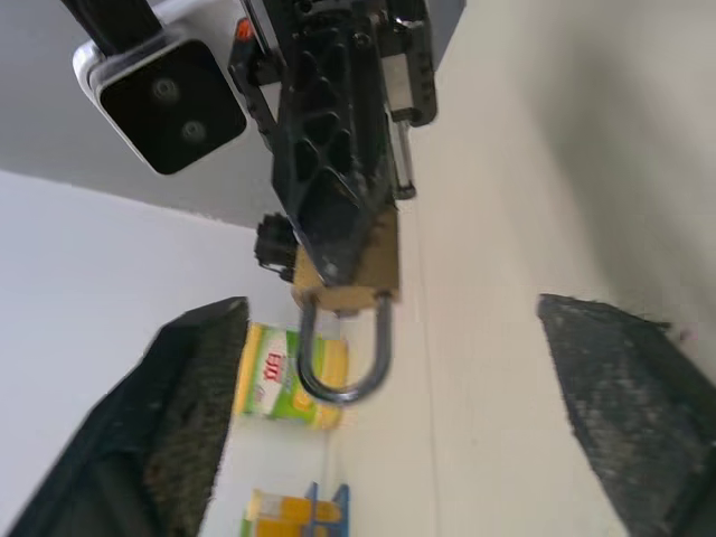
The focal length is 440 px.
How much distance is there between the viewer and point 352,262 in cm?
9.5

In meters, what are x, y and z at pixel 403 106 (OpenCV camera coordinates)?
(0.014, -0.050, 0.133)

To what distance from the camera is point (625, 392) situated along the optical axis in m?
0.070

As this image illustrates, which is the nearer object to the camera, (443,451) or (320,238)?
(320,238)

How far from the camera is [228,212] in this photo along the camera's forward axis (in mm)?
857

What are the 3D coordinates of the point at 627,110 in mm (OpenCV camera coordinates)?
(131, -79, 213)

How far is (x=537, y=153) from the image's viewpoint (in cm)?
28.3

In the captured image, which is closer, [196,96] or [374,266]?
[374,266]

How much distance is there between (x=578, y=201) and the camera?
233mm

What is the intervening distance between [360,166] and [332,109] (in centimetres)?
1.7

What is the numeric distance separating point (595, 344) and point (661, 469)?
0.022m

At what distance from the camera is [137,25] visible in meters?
0.135

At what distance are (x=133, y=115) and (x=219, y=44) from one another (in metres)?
0.037

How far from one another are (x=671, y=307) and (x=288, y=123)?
156 mm

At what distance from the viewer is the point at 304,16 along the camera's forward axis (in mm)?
118

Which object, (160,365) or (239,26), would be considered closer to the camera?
(160,365)

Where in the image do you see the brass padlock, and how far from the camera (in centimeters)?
(359, 279), 9.8 centimeters

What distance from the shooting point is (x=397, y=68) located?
0.123 meters
